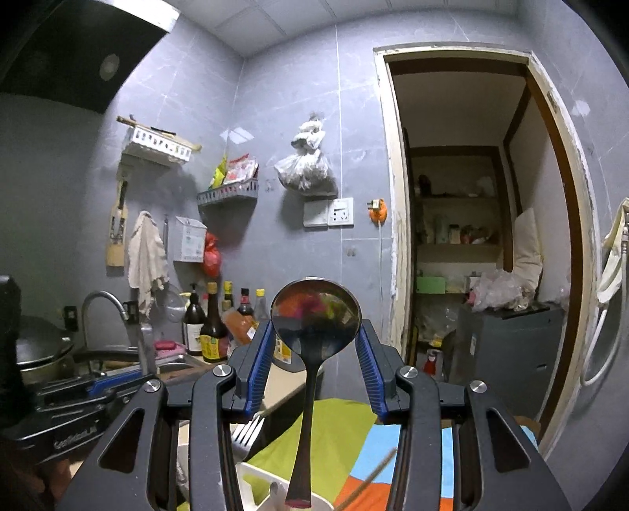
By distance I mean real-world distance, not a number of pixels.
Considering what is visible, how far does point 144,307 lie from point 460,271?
6.595ft

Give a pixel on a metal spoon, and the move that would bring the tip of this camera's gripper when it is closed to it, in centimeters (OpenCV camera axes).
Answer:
[315, 315], offset (0.1, -1.1, -1.3)

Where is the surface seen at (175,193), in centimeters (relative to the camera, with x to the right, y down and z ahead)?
(-53.0, -27.0, 80.4)

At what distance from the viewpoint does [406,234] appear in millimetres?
674

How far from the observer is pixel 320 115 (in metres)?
0.79

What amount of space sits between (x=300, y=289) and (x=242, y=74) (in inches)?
57.55

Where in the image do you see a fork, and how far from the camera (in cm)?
(246, 432), 21.2 cm

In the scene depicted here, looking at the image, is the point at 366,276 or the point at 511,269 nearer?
the point at 366,276

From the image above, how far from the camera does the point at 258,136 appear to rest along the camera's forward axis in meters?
0.92

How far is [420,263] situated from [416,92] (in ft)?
4.31

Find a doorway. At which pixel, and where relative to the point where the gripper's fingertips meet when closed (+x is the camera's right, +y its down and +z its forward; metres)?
[472,236], offset (1.269, -0.244, 1.475)

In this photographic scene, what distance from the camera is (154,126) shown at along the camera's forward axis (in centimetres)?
66.6

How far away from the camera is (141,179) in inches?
26.05

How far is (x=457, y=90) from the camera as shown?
1.08m

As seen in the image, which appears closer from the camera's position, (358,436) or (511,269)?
(358,436)

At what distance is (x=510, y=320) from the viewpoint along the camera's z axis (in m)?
0.76

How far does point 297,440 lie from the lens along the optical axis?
1.141 ft

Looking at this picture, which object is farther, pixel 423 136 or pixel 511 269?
pixel 423 136

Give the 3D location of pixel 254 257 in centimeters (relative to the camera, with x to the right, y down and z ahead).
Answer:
(-21.5, -1.9, 89.2)

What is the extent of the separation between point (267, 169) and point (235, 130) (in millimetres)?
344
